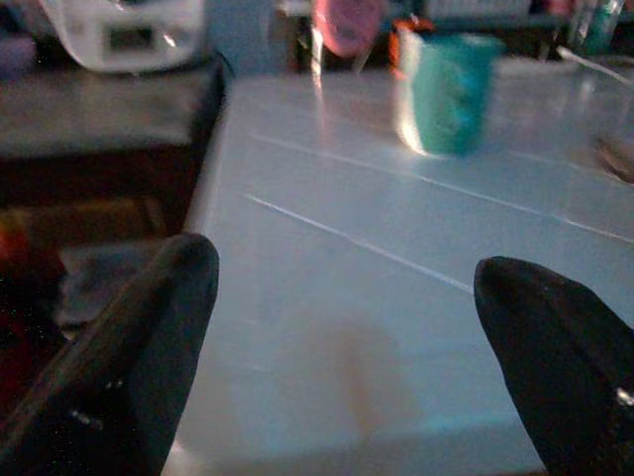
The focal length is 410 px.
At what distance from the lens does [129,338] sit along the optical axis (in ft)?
0.203

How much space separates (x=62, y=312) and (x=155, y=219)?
0.530 meters

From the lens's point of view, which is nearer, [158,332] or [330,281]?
[158,332]

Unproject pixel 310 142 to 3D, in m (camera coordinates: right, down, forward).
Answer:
(-0.008, -0.095, 0.413)

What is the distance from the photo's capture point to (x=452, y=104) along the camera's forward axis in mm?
320

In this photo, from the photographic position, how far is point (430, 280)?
21.5cm

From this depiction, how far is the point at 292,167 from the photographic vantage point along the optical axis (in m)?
0.359

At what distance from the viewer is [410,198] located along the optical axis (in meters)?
0.298

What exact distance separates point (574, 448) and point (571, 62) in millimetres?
826

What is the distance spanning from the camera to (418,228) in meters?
0.261

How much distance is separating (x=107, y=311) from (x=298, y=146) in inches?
13.92

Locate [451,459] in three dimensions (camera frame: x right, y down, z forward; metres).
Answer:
(0.045, 0.076, 0.135)

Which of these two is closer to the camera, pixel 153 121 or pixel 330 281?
pixel 330 281

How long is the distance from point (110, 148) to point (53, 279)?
2.271 ft

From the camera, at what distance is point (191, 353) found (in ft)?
0.270

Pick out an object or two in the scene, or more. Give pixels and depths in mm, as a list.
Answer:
- cup (448, 91): 316 mm

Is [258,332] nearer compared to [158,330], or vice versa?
[158,330]

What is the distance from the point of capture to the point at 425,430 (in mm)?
141
